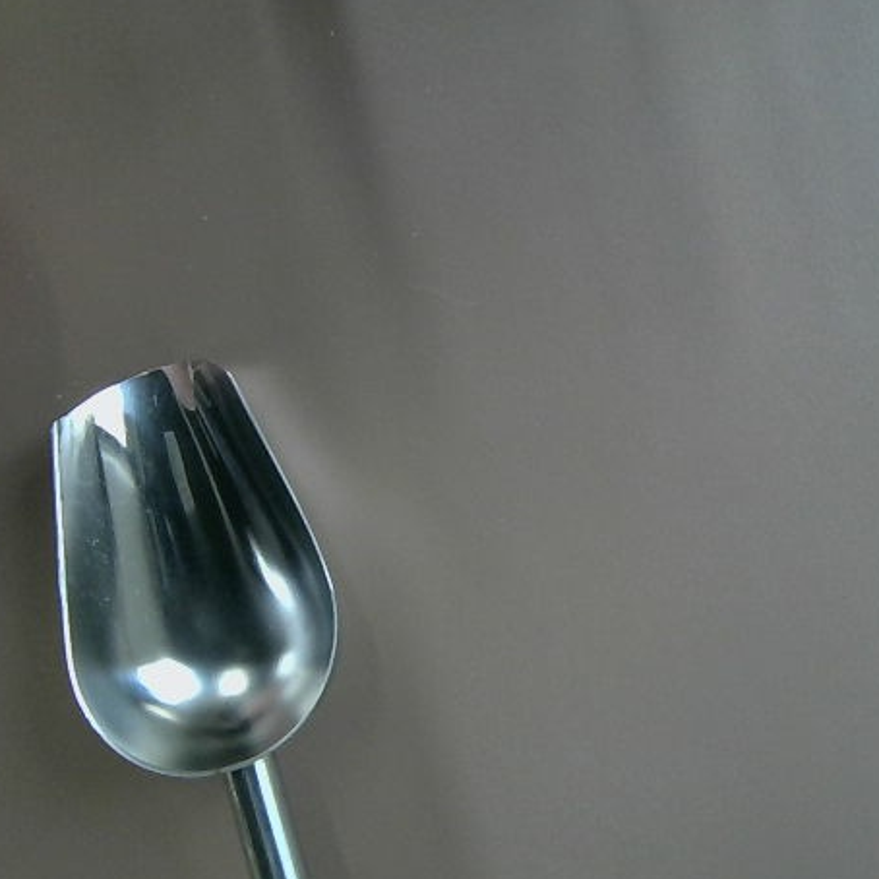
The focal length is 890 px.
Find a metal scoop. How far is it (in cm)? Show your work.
Pixel: (194, 581)
Endpoints: (68, 659), (336, 633)
Size in the image = √((336 − 68)² + (659 − 633)²) = 269 px
Actual size ≈ 9.7 cm
Depth = focal length × actual size ÷ size in the image = 890 × 9.7 ÷ 269 = 32.1 cm
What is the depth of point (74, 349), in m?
0.354
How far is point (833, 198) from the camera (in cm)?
34.7
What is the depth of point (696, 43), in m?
0.344
